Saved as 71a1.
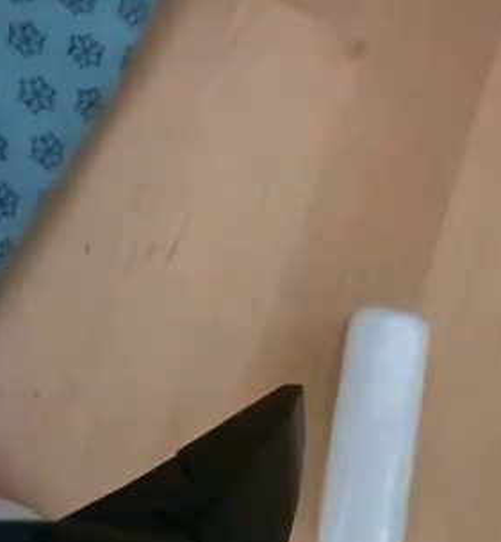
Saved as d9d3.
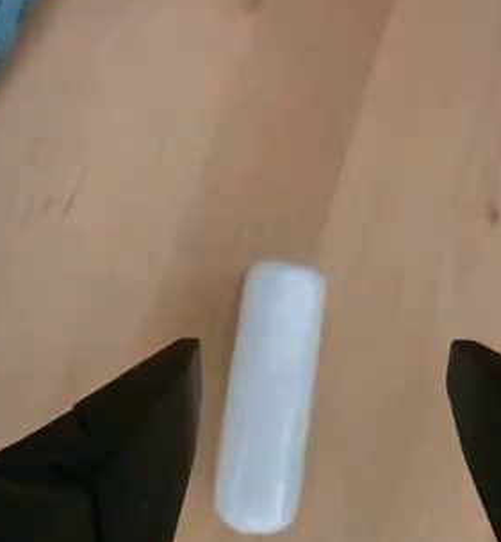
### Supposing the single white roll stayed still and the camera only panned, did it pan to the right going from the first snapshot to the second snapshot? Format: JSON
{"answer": "yes"}

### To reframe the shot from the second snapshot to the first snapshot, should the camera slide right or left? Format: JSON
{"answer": "left"}

